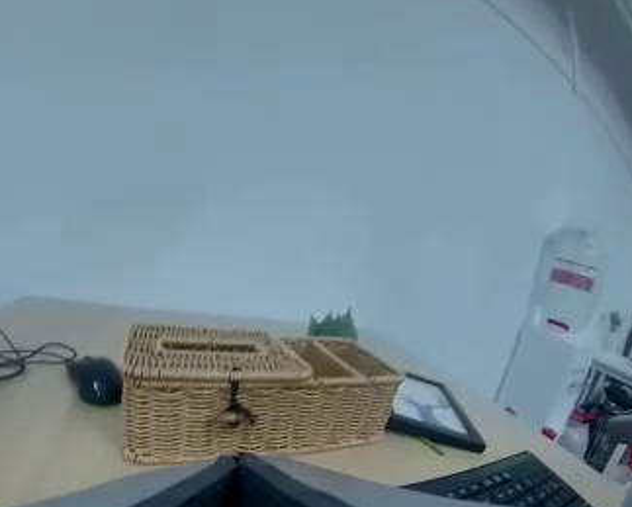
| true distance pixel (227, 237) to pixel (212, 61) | 43.7 centimeters |
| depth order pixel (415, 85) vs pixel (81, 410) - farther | pixel (415, 85) |
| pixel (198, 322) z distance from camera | 60.5 centimeters |
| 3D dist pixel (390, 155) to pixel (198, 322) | 69.1 centimeters |
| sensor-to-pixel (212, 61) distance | 64.6 centimeters |
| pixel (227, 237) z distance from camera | 69.8 centimeters |
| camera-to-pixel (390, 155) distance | 87.3 centimeters |
